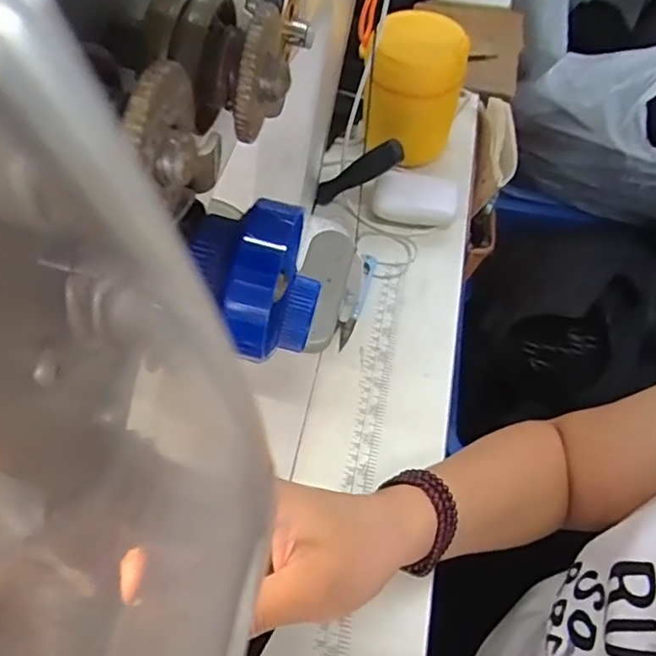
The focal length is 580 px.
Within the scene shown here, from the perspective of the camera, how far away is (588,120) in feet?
2.163

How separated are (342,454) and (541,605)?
0.192 meters

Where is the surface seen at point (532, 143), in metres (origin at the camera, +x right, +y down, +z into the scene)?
(0.269, -0.242, 0.771)

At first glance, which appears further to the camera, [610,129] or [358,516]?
[610,129]

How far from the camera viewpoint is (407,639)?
37.5cm

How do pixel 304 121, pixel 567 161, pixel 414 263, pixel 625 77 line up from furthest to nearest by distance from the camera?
pixel 567 161
pixel 625 77
pixel 414 263
pixel 304 121

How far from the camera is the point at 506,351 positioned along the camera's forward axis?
0.541 metres

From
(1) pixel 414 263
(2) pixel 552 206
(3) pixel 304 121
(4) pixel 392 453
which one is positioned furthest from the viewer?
(2) pixel 552 206

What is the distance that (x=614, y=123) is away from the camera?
63.6 centimetres

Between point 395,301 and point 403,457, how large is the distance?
0.480 ft

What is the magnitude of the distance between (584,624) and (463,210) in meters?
0.368

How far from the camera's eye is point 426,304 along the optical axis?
52.8cm

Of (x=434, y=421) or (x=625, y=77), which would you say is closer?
(x=434, y=421)

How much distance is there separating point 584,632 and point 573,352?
0.279 m

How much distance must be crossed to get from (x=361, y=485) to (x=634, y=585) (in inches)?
7.70

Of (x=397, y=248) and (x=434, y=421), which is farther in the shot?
(x=397, y=248)

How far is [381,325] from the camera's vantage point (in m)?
0.511

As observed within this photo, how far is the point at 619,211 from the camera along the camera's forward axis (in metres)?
0.753

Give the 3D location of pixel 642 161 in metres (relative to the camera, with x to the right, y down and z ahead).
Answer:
(0.350, -0.185, 0.655)

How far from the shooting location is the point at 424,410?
1.536 feet

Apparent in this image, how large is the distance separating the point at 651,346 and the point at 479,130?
0.323 m

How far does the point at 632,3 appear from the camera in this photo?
0.913 meters

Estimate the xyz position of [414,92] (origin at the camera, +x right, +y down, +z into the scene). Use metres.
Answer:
(0.078, -0.213, 0.528)
